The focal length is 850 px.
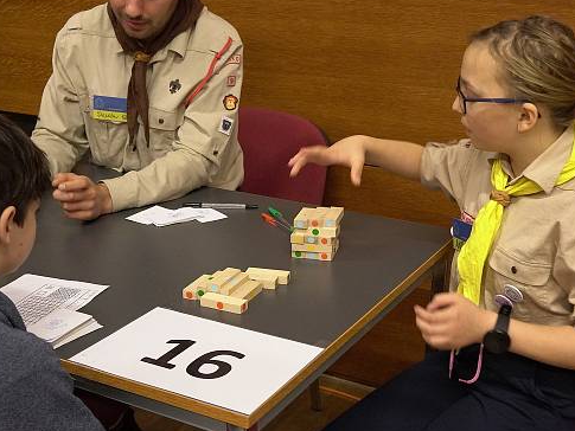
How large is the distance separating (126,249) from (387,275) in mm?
620

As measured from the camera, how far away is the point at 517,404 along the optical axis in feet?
5.90

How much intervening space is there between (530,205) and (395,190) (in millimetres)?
1271

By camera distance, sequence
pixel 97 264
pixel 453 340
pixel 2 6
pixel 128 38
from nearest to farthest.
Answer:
pixel 453 340
pixel 97 264
pixel 128 38
pixel 2 6

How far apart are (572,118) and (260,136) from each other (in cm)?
127

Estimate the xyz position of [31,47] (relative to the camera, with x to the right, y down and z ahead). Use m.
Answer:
(-1.13, -0.74, 3.75)

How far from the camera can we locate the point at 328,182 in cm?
323

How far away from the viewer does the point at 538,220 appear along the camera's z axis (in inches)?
69.9

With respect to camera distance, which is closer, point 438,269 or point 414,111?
point 438,269

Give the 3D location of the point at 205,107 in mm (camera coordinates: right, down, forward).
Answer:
(-246, -326, 2562)

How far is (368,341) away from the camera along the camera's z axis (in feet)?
10.7

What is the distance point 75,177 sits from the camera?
2155mm

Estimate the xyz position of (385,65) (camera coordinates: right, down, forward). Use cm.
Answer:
(34, -52, 295)

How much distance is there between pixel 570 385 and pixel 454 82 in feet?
4.35

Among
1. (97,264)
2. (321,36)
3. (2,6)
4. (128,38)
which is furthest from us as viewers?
(2,6)

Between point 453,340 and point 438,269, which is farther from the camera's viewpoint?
point 438,269

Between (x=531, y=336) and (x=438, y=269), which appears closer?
(x=531, y=336)

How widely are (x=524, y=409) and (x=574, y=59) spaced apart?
2.40 feet

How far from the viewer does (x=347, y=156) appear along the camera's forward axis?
85.0 inches

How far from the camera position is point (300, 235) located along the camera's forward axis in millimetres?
1973

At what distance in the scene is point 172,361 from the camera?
59.6 inches

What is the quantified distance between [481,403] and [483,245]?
337 millimetres

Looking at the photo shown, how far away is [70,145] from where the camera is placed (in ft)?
8.98
